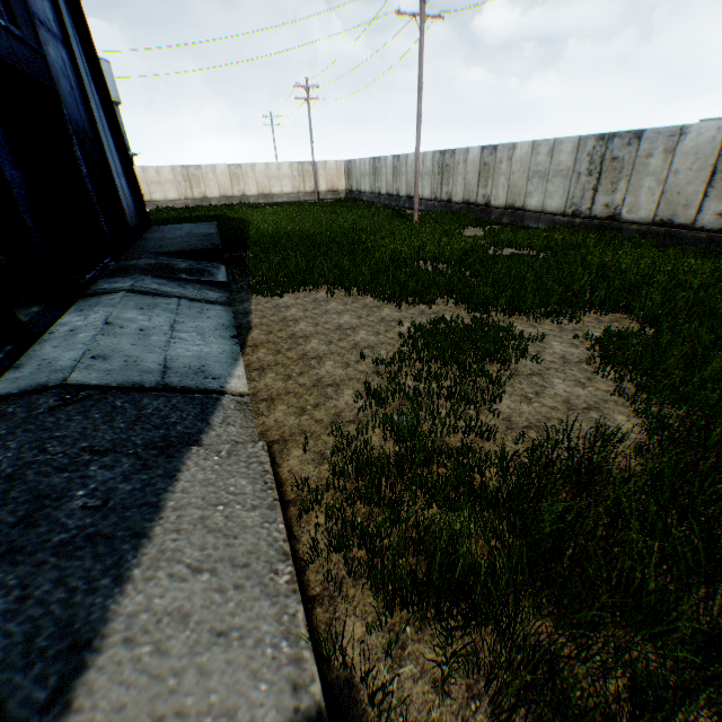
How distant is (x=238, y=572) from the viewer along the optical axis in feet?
9.01

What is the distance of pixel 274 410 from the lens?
5.07m

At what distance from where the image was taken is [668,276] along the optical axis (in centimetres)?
876

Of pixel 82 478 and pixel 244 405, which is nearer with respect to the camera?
pixel 82 478

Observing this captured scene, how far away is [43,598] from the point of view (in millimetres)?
2361

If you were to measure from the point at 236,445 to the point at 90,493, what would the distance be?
1.34 m

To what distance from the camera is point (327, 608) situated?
2750mm

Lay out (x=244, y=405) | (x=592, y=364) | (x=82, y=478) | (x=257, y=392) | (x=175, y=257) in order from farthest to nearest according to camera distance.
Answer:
(x=175, y=257) > (x=592, y=364) > (x=257, y=392) > (x=244, y=405) > (x=82, y=478)

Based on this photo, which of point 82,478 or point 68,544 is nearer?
point 68,544

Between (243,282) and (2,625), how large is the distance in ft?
32.1

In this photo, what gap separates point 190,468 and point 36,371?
308 cm

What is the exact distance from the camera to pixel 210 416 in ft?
15.4

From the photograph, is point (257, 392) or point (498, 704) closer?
point (498, 704)

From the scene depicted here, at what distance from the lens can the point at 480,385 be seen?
5094 millimetres

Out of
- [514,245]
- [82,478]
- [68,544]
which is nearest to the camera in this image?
[68,544]

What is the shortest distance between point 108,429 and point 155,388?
102 centimetres

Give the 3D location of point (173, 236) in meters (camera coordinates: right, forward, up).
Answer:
(-7.97, 15.31, 5.29)

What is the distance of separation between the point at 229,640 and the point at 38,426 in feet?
10.2

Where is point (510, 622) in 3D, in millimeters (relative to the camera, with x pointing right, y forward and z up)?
(1008, 2434, -1761)

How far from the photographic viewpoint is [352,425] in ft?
15.4

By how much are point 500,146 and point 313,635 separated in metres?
21.3

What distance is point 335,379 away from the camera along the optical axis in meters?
5.74

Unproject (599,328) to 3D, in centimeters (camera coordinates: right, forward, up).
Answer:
(471, 712, 63)
